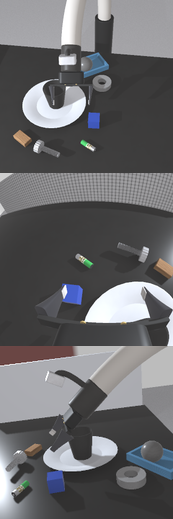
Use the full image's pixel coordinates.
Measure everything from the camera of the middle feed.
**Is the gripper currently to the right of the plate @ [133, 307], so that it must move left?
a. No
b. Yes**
a.

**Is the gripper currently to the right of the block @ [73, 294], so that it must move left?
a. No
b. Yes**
b.

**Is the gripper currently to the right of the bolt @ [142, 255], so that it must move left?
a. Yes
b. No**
b.

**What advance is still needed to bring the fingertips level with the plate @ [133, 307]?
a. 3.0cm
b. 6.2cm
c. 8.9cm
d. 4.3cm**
d.

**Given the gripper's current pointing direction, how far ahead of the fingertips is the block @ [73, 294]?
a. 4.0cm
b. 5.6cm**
a.

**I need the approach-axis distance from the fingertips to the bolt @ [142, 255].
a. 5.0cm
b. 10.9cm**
b.

